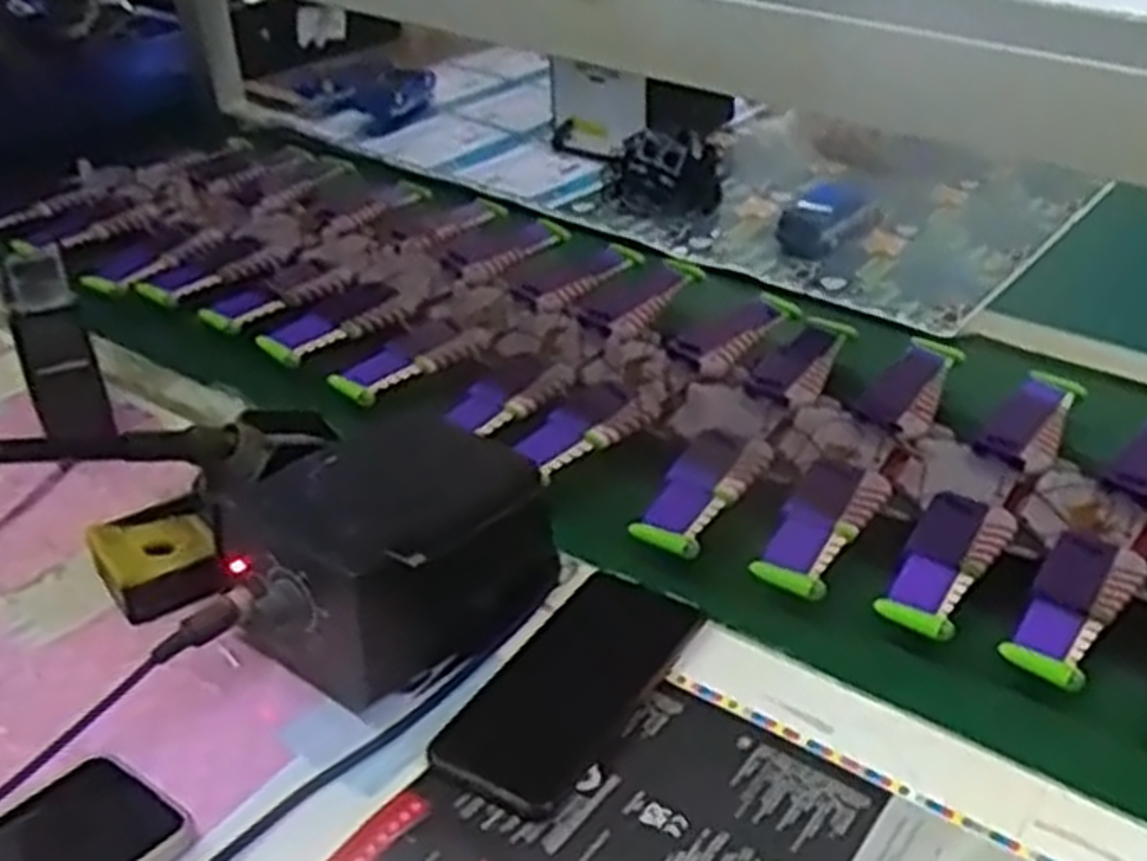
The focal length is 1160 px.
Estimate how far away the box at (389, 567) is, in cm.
64.4
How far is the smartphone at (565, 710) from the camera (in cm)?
60.6
